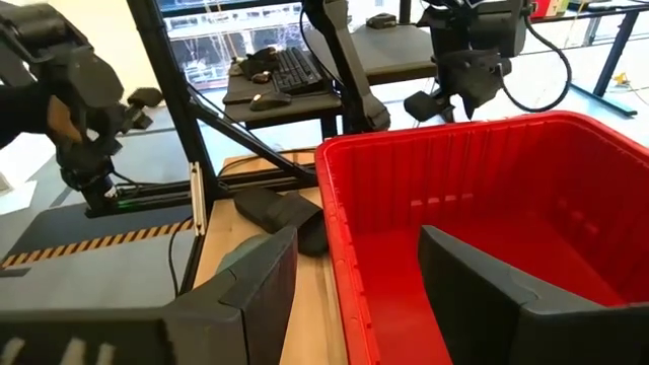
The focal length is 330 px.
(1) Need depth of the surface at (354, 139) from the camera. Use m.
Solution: The depth is 0.476 meters.
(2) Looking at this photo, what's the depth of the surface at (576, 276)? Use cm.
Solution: Its depth is about 50.4 centimeters.
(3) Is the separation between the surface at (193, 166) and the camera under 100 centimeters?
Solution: yes
